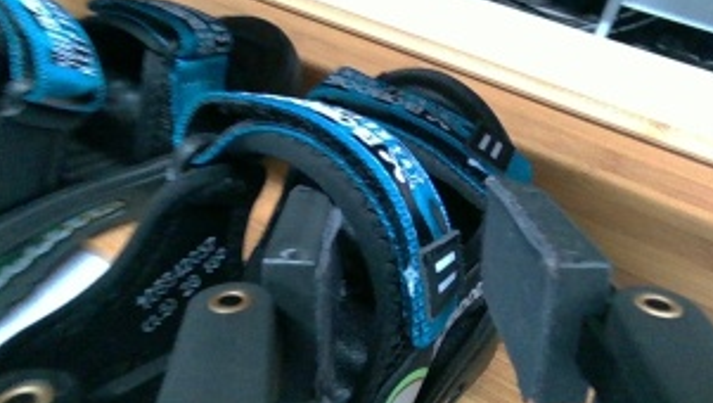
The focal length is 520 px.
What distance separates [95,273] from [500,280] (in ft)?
0.503

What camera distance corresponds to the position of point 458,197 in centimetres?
12.6

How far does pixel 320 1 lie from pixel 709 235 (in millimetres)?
288

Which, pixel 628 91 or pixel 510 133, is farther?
pixel 628 91

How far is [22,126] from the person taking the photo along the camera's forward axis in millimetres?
136

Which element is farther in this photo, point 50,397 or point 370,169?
point 370,169

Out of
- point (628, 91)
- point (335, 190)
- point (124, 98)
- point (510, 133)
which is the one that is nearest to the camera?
point (335, 190)

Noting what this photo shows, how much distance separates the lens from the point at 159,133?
0.176 m

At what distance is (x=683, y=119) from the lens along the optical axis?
30.7cm

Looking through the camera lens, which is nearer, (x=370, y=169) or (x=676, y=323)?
(x=676, y=323)

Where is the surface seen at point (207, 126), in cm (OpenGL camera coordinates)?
(-3.0, 1.5, -10.3)

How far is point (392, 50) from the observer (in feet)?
1.035

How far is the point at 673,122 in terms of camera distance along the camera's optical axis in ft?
0.996

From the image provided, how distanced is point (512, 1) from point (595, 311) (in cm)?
238.0

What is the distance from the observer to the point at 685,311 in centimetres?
6.4

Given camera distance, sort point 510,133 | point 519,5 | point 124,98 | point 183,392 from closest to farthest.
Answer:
point 183,392 → point 124,98 → point 510,133 → point 519,5

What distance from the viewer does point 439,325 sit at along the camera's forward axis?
0.088m

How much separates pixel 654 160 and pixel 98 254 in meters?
0.262

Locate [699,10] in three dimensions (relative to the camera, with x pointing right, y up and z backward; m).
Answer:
(1.083, 0.601, -1.576)

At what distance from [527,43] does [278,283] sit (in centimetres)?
34.7

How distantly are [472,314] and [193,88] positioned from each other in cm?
11.6

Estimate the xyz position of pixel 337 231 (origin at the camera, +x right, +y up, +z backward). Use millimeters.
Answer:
(-3, -5, -82)

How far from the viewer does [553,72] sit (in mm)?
332
